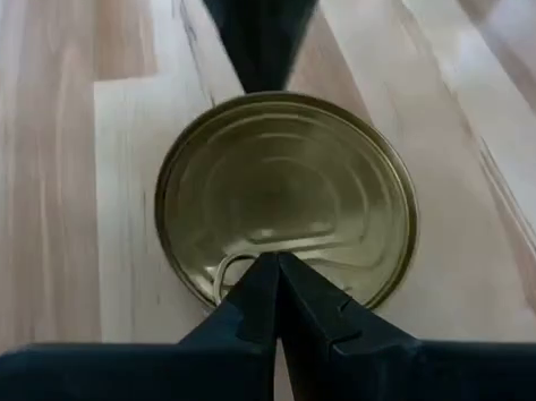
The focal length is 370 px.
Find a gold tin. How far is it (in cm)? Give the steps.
Pixel: (284, 177)
Edges: (155, 197), (415, 201)
Size in pixels = √((415 - 155)² + (201 - 197)²) = 260 px
Real size ≈ 8.8 cm
Distance from the camera = focal length × real size / size in pixels = 370 × 8.8 / 260 = 12.5 cm
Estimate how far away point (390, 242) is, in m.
0.119
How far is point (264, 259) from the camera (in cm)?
9.8
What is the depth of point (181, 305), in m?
0.134
